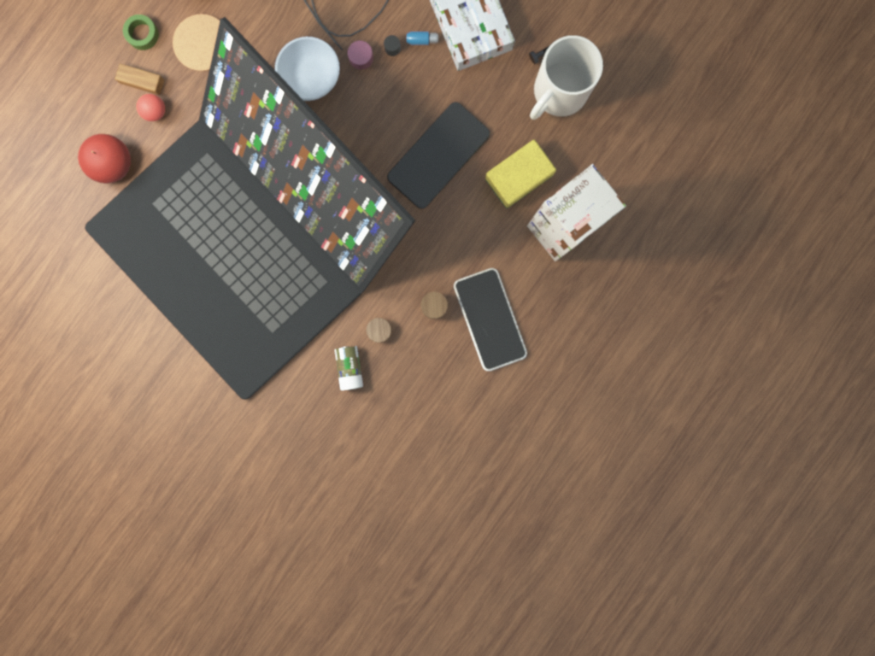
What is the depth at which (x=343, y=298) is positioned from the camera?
1232 mm

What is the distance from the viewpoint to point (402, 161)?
1.241 m

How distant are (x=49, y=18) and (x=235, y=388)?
24.73 inches

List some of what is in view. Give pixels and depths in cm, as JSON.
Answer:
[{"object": "bowl", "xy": [308, 67], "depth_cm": 124.9}, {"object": "block", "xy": [139, 79], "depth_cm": 123.1}]

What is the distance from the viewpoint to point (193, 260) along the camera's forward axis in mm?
1234

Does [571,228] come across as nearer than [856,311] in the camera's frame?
Yes

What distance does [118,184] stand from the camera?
124.9 centimetres

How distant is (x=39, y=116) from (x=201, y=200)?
0.280 meters

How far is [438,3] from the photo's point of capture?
1218 millimetres

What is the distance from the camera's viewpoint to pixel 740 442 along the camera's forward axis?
4.061ft

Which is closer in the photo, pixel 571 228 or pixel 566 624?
pixel 571 228

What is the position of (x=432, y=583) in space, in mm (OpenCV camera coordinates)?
(-7, 380, 1232)

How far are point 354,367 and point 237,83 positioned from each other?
1.392 feet

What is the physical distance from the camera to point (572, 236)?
1.043m

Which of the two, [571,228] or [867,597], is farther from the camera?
[867,597]

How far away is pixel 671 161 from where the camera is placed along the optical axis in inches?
49.18

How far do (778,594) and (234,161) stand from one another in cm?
103.4

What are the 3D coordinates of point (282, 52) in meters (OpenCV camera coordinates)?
(-0.229, -0.407, 1.227)
